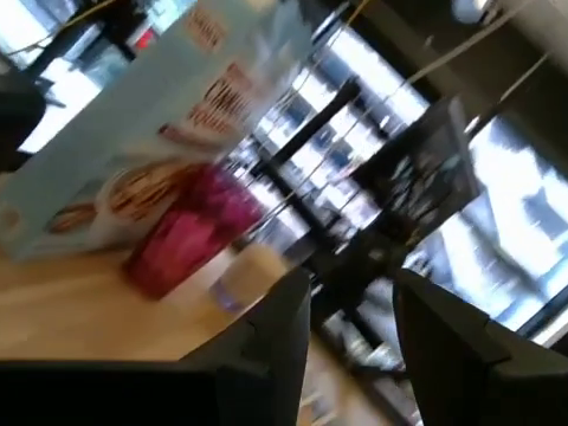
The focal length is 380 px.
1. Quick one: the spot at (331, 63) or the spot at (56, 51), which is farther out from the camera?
spot at (331, 63)
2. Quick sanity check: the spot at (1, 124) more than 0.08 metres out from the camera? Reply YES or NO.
YES
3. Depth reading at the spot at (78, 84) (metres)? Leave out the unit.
3.35
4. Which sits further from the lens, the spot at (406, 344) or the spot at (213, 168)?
spot at (213, 168)
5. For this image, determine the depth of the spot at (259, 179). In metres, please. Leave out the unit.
1.32
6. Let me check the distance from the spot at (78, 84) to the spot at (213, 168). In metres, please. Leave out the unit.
3.50
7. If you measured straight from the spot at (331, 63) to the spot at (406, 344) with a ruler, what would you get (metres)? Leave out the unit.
3.65
